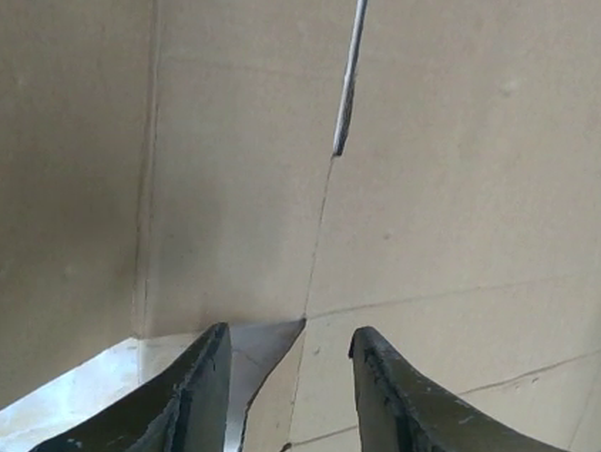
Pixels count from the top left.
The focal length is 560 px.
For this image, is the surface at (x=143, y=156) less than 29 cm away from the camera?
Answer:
yep
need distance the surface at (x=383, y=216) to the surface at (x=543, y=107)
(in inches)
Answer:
about 3.6 in
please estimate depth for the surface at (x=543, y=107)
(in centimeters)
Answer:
about 23.7 cm
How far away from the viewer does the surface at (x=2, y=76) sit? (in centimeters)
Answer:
about 11.6 cm
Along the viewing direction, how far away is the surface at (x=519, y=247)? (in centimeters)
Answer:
about 26.4 cm
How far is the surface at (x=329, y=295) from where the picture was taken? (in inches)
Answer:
about 8.0 in
